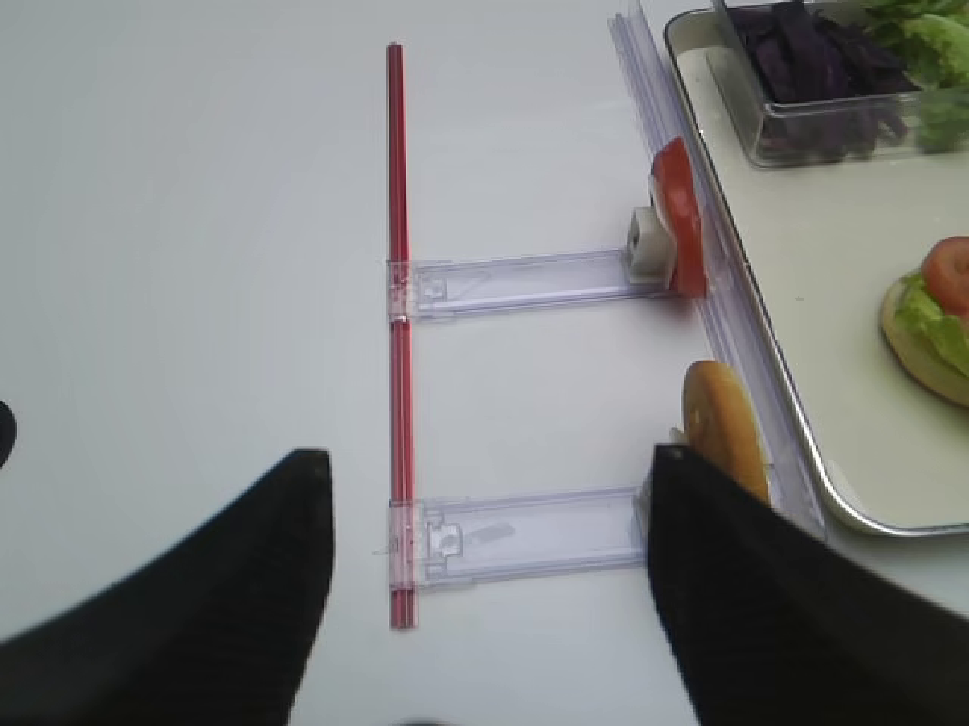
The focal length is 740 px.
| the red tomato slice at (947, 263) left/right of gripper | Right. |
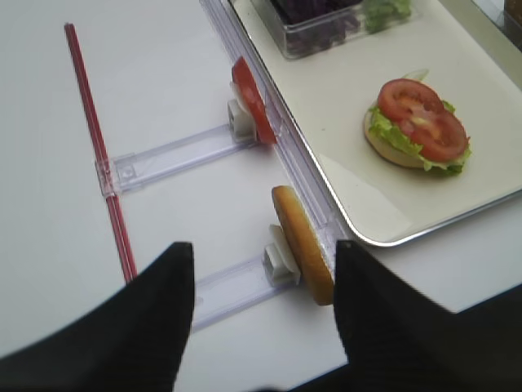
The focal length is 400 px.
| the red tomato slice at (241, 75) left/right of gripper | Left. |
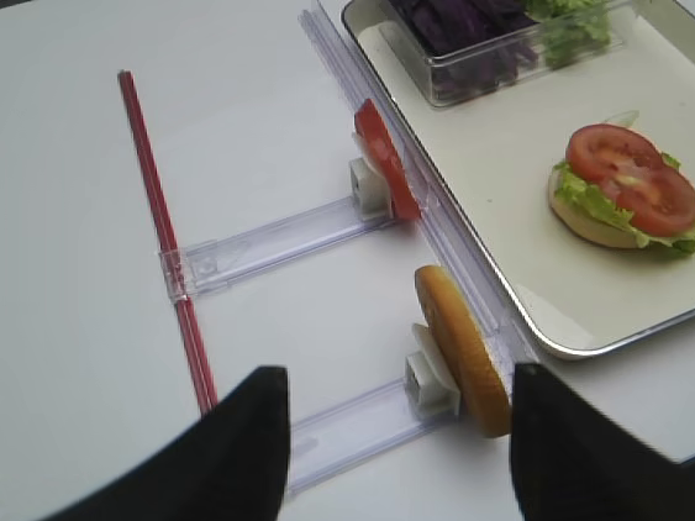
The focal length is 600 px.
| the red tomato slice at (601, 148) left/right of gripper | Right. |
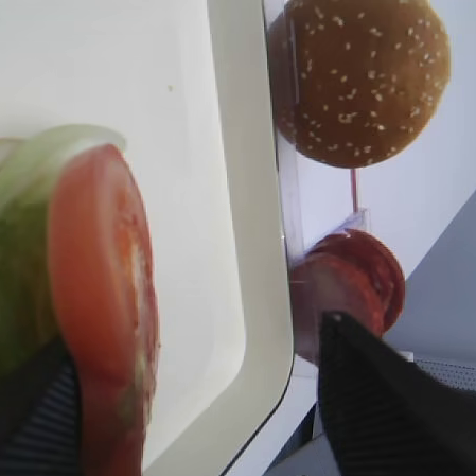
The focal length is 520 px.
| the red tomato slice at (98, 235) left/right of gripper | Left. |
